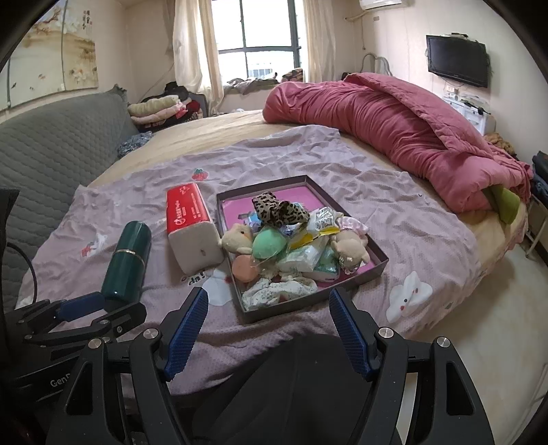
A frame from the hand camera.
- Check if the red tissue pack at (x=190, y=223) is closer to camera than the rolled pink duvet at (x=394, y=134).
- Yes
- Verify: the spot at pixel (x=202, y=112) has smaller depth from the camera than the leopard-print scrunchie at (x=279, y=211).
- No
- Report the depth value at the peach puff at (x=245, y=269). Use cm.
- 28.8 cm
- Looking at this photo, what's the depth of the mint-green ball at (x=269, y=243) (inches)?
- 11.3 in
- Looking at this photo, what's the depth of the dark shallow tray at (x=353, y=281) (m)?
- 0.274 m
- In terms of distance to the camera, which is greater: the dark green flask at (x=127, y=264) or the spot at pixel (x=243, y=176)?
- The spot at pixel (x=243, y=176)
